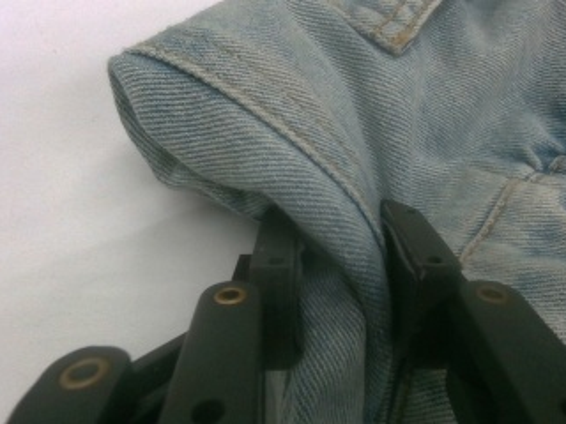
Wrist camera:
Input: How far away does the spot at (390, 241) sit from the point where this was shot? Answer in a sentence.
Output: Looking through the camera, the spot at (390, 241) is about 88 mm away.
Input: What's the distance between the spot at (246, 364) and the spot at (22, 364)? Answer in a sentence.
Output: Going straight from the spot at (246, 364) to the spot at (22, 364) covers 85 mm.
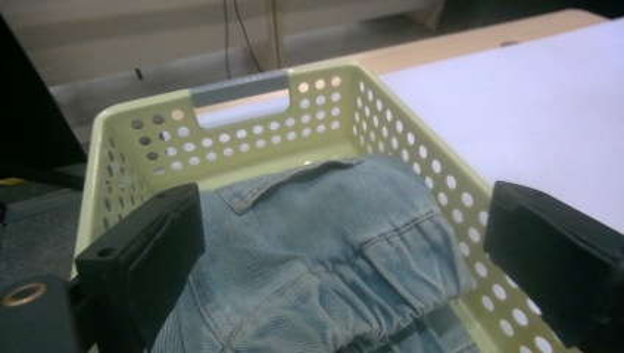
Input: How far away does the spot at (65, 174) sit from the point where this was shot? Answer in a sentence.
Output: Looking through the camera, the spot at (65, 174) is about 1056 mm away.
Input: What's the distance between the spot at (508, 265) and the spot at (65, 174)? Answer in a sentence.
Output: Going straight from the spot at (508, 265) to the spot at (65, 174) covers 1308 mm.
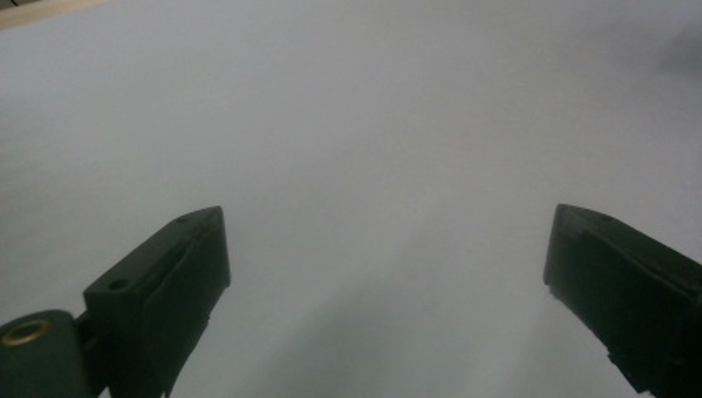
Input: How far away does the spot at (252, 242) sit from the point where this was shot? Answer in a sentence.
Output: Looking through the camera, the spot at (252, 242) is about 164 mm away.
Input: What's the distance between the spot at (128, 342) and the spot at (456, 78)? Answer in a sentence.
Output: Going straight from the spot at (128, 342) to the spot at (456, 78) covers 243 mm.
